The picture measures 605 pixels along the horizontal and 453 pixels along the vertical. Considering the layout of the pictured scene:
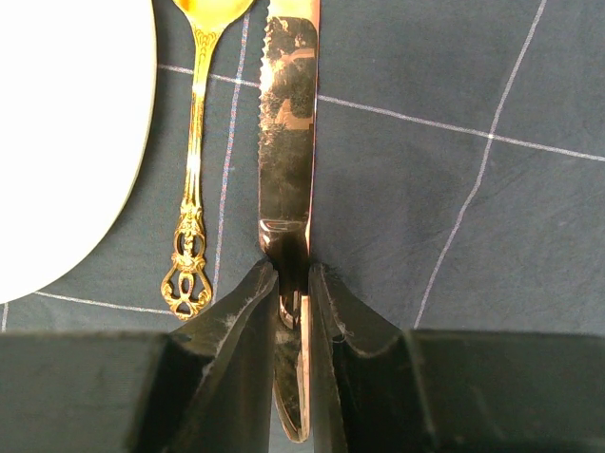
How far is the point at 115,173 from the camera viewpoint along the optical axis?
0.418 feet

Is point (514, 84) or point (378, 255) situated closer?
point (514, 84)

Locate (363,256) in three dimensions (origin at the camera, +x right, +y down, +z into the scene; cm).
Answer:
(2.4, 1.2, 14.6)

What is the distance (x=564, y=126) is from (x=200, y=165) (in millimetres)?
127

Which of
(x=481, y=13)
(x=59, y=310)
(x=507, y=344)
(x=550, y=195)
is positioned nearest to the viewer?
(x=507, y=344)

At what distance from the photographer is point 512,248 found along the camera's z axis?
0.470 ft

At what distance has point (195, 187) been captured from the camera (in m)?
0.137

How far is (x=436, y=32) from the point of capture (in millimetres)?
116

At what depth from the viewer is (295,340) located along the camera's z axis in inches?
6.04

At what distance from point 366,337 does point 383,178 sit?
0.242ft

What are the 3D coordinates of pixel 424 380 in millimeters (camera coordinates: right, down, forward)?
(10, 13, 30)

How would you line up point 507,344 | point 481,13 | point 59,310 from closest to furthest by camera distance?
point 507,344
point 481,13
point 59,310

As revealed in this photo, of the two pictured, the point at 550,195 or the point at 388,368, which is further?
the point at 550,195

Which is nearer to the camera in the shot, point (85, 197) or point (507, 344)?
point (507, 344)

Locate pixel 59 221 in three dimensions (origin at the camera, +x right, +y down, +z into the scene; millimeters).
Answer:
(-89, -2, 135)

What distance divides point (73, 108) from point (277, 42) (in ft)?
0.231

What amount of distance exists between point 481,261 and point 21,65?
0.175 m

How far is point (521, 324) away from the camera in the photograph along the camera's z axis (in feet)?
0.512

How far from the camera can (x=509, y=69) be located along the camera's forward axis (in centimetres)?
12.0

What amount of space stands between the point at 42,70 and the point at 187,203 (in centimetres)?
6.2

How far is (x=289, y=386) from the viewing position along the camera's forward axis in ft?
0.532

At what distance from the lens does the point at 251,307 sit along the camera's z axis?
0.305 feet
